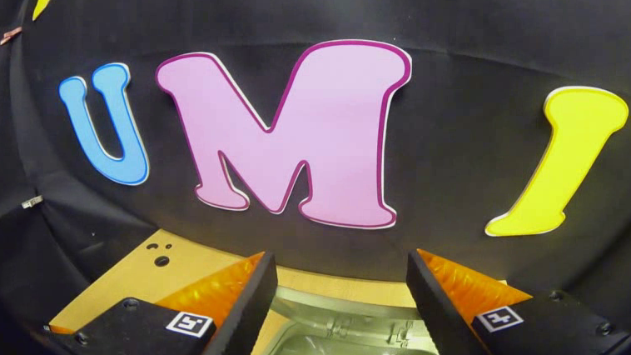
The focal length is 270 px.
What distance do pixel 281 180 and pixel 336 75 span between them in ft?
0.65

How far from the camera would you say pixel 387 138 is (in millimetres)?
322

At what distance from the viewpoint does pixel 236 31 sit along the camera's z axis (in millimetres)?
277

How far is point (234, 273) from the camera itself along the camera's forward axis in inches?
5.04

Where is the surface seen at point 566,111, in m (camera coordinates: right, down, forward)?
(0.306, -0.079, 0.210)

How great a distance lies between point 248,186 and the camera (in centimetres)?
42.8

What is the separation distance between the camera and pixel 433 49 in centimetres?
23.7

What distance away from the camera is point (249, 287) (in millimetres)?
115

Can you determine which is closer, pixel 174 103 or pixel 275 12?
pixel 275 12

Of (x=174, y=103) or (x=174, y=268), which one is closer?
(x=174, y=103)

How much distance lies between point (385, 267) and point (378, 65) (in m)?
0.44

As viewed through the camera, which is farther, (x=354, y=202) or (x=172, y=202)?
(x=172, y=202)

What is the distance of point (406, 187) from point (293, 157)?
16.8cm

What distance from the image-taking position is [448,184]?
1.127 feet

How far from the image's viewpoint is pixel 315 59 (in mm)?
279

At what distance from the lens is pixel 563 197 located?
29.3cm

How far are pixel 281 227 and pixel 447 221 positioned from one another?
0.29 metres

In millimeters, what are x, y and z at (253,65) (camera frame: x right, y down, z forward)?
(-80, -155, 301)

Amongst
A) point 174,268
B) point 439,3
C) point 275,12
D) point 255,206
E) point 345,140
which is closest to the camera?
point 439,3

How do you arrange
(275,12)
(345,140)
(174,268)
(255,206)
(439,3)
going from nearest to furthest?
(439,3), (275,12), (345,140), (255,206), (174,268)

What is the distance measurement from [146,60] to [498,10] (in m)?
0.48

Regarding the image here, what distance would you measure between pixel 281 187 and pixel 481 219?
326 mm

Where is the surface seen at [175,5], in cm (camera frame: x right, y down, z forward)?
(-20.7, -26.0, 26.3)
